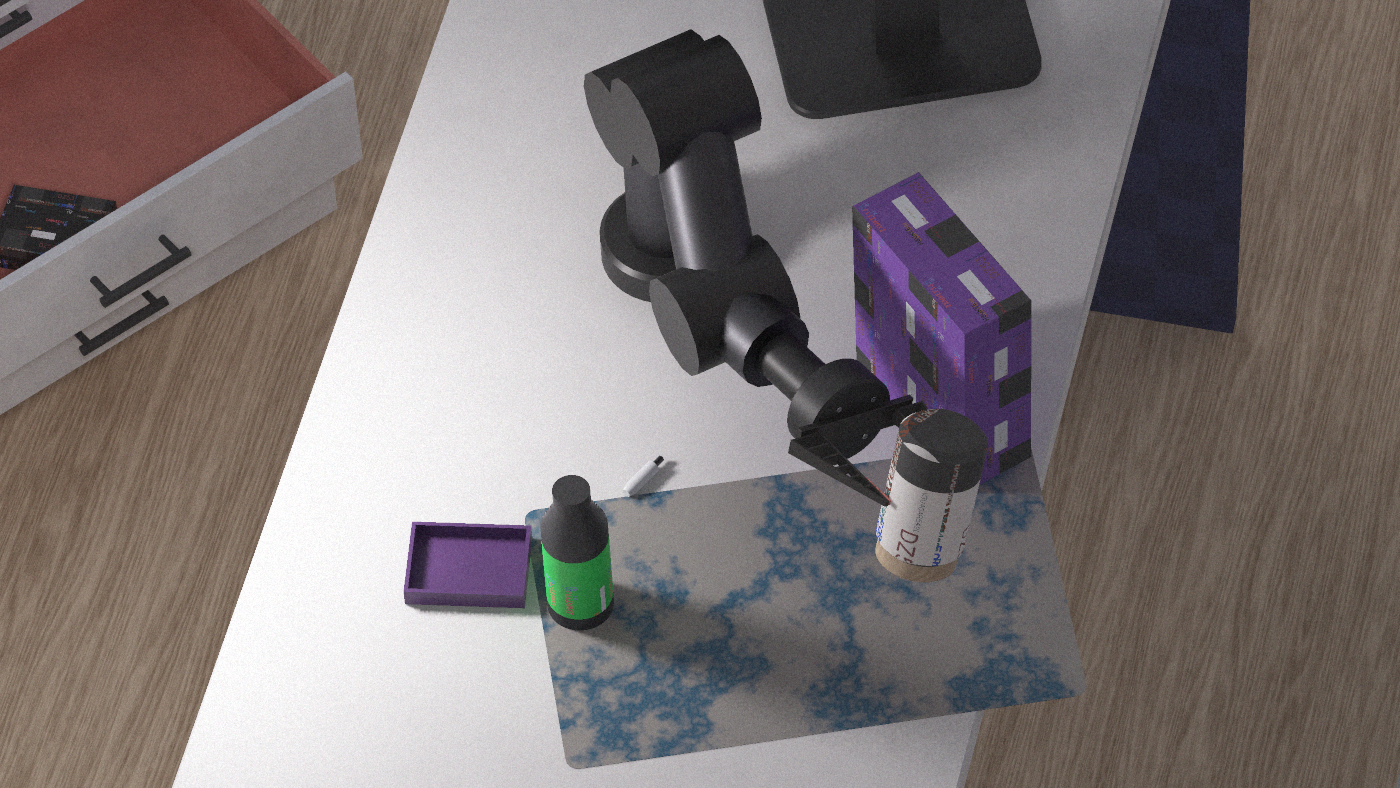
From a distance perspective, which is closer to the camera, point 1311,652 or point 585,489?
point 585,489

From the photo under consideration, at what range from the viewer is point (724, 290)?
16.927 feet

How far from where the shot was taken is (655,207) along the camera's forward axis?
5326 millimetres

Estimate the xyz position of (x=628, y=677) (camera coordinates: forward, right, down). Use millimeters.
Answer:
(5154, -57, 225)

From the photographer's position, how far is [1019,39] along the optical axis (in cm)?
554.3

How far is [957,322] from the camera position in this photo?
510.5 centimetres

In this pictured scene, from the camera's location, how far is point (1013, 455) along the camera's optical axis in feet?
17.251

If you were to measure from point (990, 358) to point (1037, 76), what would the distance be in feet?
1.507

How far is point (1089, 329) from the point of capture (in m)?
6.550

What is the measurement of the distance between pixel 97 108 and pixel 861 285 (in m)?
1.393

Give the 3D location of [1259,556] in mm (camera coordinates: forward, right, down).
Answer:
(6366, 548, 159)

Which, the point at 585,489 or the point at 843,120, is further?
the point at 843,120

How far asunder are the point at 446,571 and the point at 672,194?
354 mm

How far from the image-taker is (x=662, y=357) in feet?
17.568

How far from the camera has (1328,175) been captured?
6664mm

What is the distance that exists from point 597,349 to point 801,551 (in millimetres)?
271

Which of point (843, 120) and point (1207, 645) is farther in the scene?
point (1207, 645)
